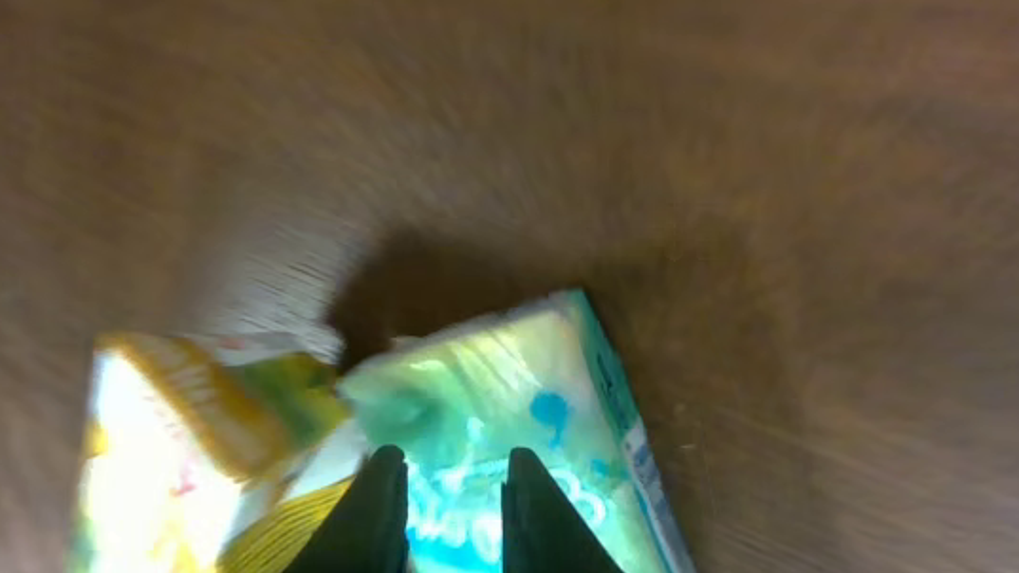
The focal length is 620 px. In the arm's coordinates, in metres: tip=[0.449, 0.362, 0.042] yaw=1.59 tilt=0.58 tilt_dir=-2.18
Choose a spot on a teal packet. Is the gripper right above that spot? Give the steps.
Teal packet: pixel (505, 384)
Going straight down, the gripper lands at: (507, 428)
Offset right in the image ≈ 0.000 m
Offset up in the image ≈ 0.009 m
Image right, in the arm's axes = (cos(yaw), sin(yaw)) = (cos(1.59), sin(1.59)) = (-0.019, 1.000)
Image up, in the arm's axes = (-sin(yaw), cos(yaw)) = (-1.000, -0.019)
Move = offset right × image right + offset up × image up = 0.000 × (-0.019, 1.000) + 0.009 × (-1.000, -0.019) = (-0.009, 0.000) m
New position = tip + move = (0.449, 0.362) + (-0.009, 0.000) = (0.440, 0.362) m
Length of the move = √((-0.009)² + 0.000²) = 0.009 m
Lined up (within 0.02 m)? 0.009 < 0.02, so yes
